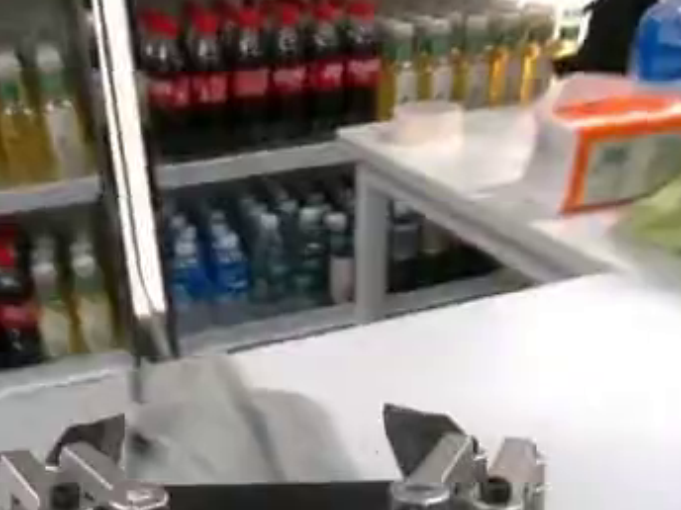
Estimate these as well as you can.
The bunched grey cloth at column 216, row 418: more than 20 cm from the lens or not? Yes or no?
yes
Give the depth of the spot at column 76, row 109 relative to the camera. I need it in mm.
1028 mm
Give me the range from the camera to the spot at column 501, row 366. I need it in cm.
42.1 cm
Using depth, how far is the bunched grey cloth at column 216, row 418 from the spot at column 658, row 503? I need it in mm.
220 mm
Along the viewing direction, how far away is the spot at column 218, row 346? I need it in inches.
47.2 in
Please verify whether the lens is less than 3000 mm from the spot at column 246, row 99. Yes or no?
yes
